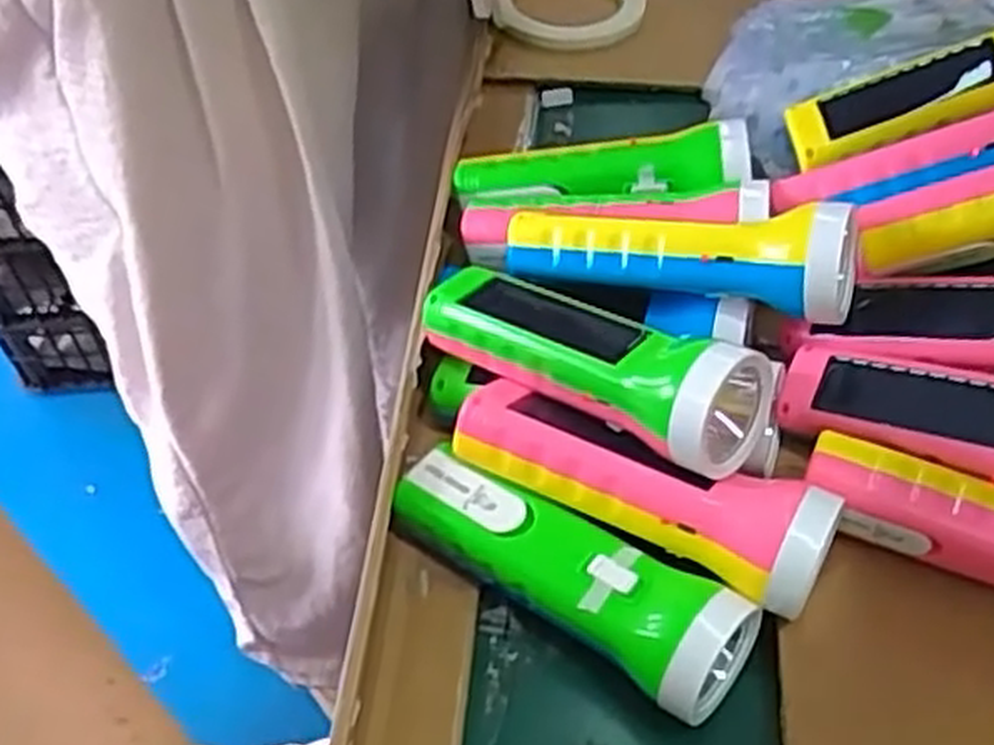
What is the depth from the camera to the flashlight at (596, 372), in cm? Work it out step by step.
Edge pixels: (422, 311), (768, 426)
True size parallel to the image plane ≈ 15.6 cm
Size in pixels = √((768 − 422)² + (426 − 311)²) = 365 px
Focal length ≈ 1020 px
Depth = focal length × true size ÷ size in pixels = 1020 × 15.6 ÷ 365 = 43.6 cm
